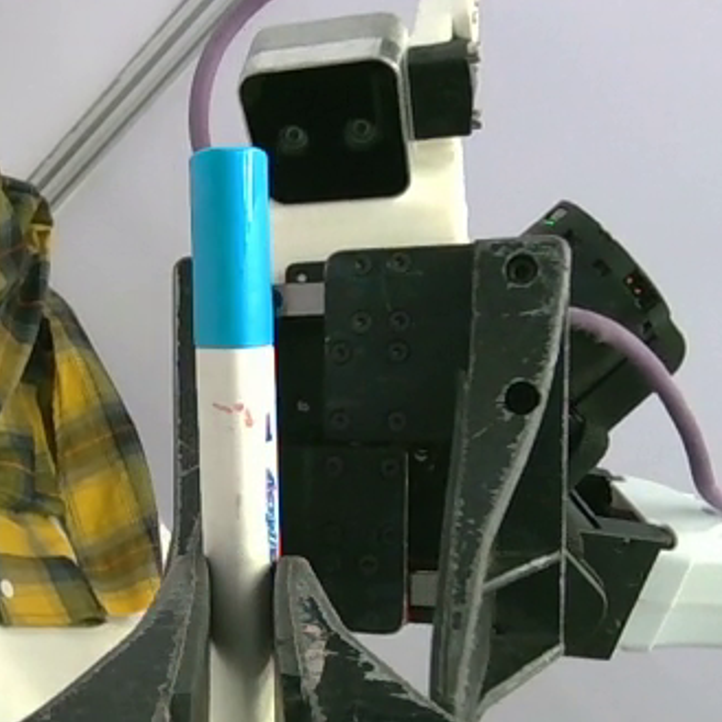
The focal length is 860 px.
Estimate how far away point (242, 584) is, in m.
0.138
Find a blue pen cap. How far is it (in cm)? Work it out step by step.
Pixel: (227, 227)
Endpoints: (232, 148), (232, 347)
Span in the image = 347 − 148 = 199 px
Actual span ≈ 3.0 cm
Distance from the camera = focal length × actual span / span in the image = 860 × 3.0 / 199 = 13.0 cm
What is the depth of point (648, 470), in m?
0.724
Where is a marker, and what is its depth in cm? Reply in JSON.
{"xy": [244, 490], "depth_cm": 13.5}
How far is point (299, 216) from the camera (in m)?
0.239
